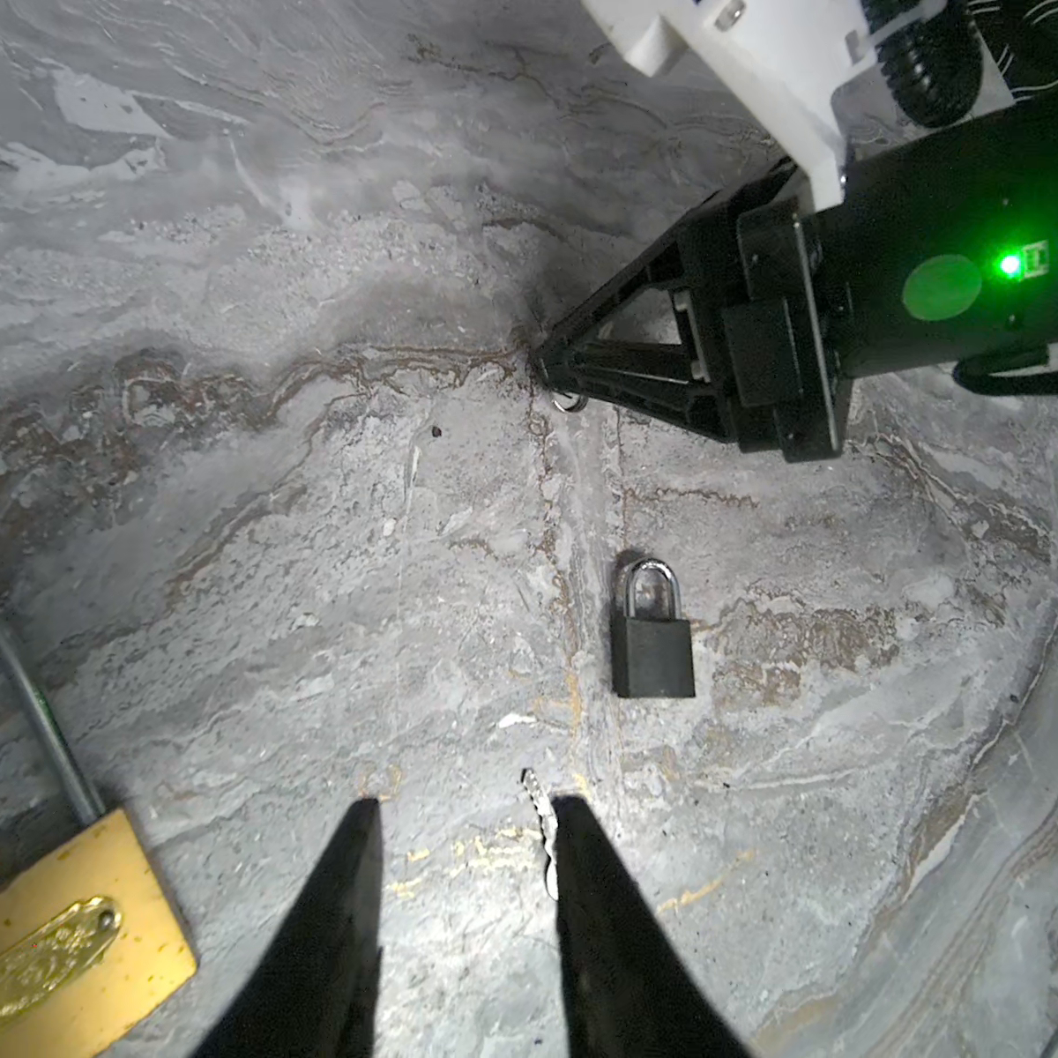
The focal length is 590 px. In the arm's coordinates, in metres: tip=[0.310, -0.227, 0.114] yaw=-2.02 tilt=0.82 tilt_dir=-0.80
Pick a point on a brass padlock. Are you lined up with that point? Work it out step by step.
Brass padlock: pixel (44, 972)
Going straight down, the gripper lands at: (354, 761)
Error right in the image ≈ -0.073 m
Error up in the image ≈ -0.039 m
Image right, in the arm's axes = (cos(yaw), sin(yaw)) = (cos(-2.02), sin(-2.02)) = (-0.434, -0.901)
Image up, in the arm's axes = (-sin(yaw), cos(yaw)) = (0.901, -0.434)
Move = error right × image right + error up × image up = -0.073 × (-0.434, -0.901) + (-0.039) × (0.901, -0.434) = (-0.003, 0.083) m
Target = tip + move = (0.310, -0.227) + (-0.003, 0.083) = (0.307, -0.144) m
Length of the move = √((-0.003)² + 0.083²) = 0.083 m
Lined up (within 0.02 m)? 0.083 ≥ 0.02, so no
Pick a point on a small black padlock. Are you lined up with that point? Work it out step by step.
Small black padlock: pixel (650, 629)
Going straight down, the gripper lands at: (354, 761)
Error right in the image ≈ 0.110 m
Error up in the image ≈ 0.040 m
Image right, in the arm's axes = (cos(yaw), sin(yaw)) = (cos(-2.02), sin(-2.02)) = (-0.434, -0.901)
Image up, in the arm's axes = (-sin(yaw), cos(yaw)) = (0.901, -0.434)
Move = error right × image right + error up × image up = 0.110 × (-0.434, -0.901) + 0.040 × (0.901, -0.434) = (-0.012, -0.116) m
Target = tip + move = (0.310, -0.227) + (-0.012, -0.116) = (0.298, -0.343) m
Length of the move = √((-0.012)² + (-0.116)²) = 0.117 m
Lined up (within 0.02 m)? 0.117 ≥ 0.02, so no
